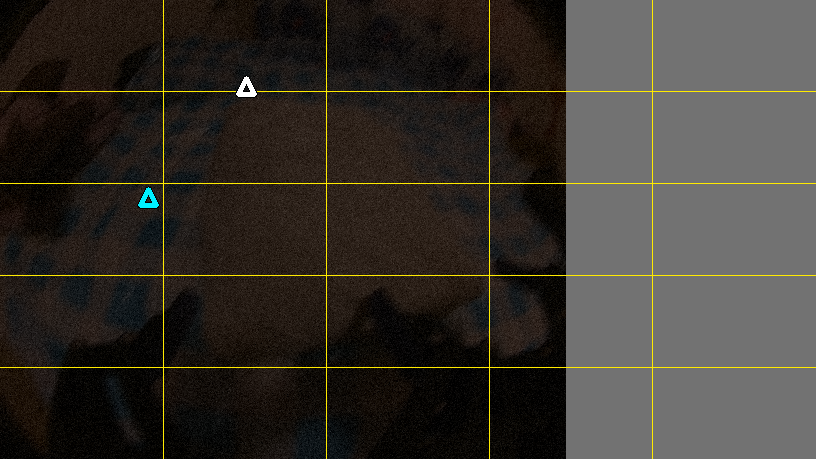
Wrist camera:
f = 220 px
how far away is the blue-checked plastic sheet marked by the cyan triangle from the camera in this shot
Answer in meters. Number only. 0.314
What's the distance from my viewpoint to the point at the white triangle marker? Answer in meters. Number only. 0.558
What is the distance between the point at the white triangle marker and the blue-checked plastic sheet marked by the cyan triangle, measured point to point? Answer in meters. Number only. 0.472
